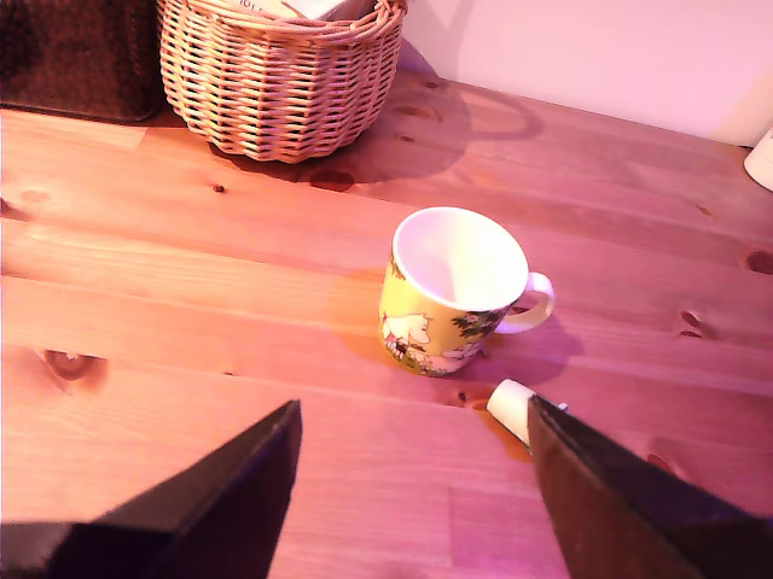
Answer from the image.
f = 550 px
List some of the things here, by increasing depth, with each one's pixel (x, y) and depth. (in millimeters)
yellow mug: [453, 276]; 376 mm
wicker basket: [262, 87]; 380 mm
small white cylinder: [759, 163]; 606 mm

